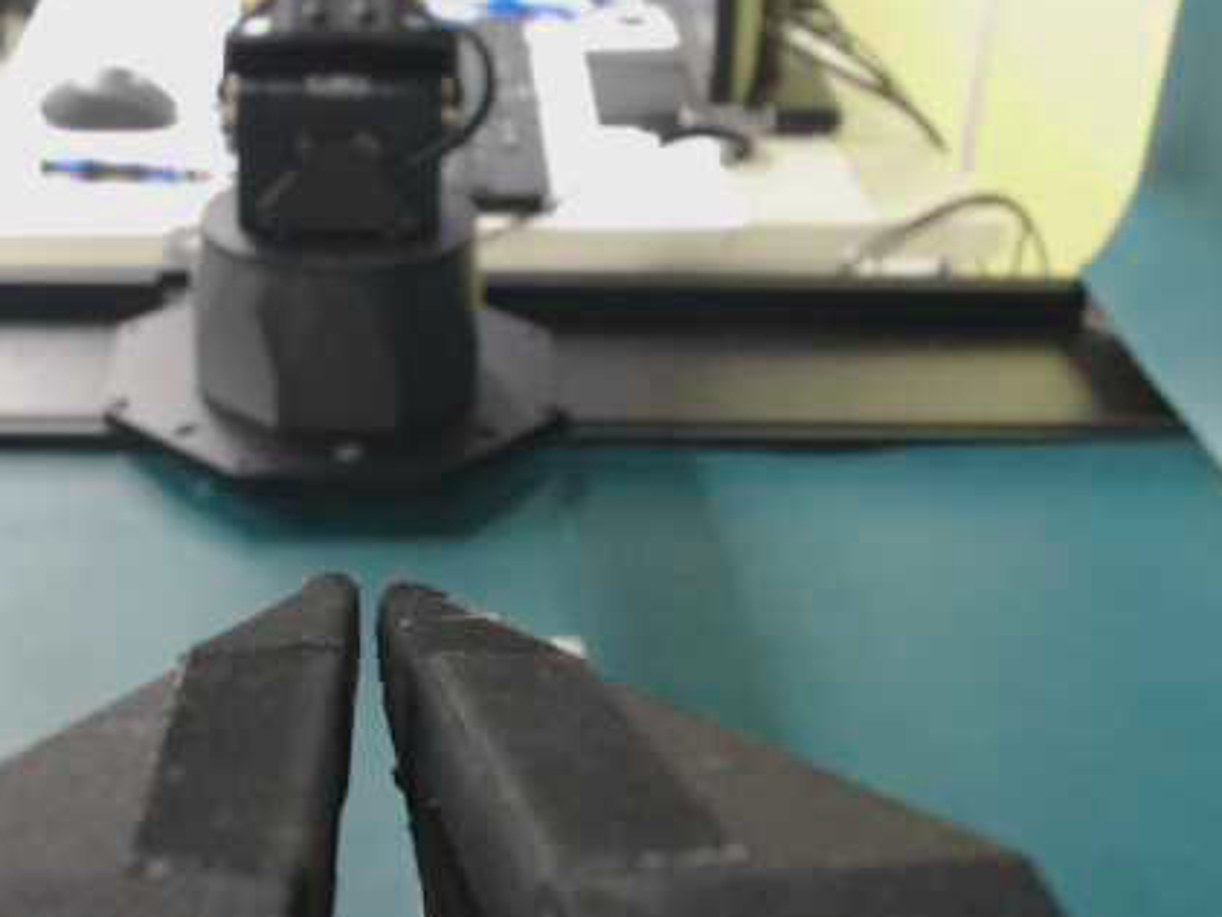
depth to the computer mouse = 122.7 cm
